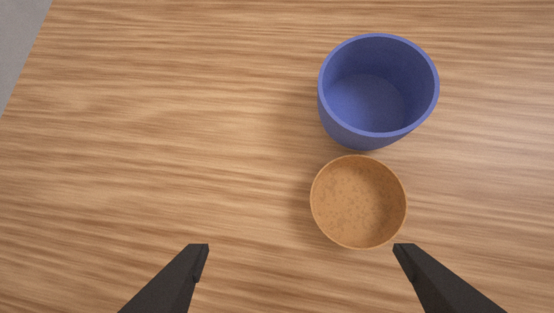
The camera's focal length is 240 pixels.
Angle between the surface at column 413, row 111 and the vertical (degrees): 6 deg
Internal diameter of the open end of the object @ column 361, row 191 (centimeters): 5.9 centimeters
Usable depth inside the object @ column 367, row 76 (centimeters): 3.8 centimeters
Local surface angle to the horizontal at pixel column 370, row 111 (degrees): 0 deg
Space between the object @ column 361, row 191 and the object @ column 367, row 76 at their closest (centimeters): 0.6 centimeters
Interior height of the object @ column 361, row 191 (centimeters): 1.6 centimeters
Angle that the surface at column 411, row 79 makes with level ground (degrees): 86 deg
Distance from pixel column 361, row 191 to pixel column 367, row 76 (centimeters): 9.2 centimeters
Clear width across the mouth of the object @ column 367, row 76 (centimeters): 6.7 centimeters
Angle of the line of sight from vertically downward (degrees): 16 deg
